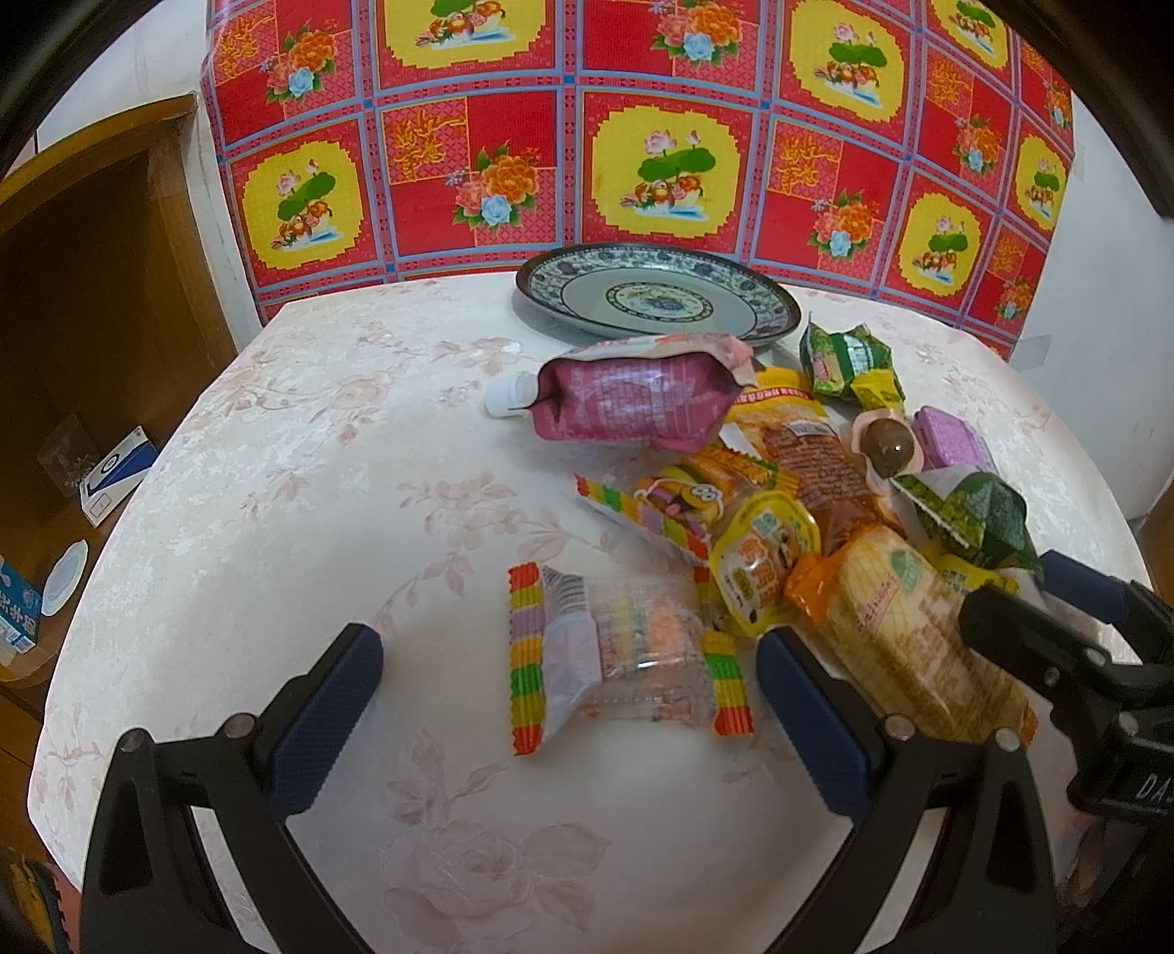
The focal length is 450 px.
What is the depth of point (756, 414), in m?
0.173
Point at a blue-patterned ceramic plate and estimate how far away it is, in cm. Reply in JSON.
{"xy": [613, 289], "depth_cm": 27.0}
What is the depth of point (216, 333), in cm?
31.8
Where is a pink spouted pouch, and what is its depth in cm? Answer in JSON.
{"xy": [670, 389], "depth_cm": 11.5}
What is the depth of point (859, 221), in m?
0.276
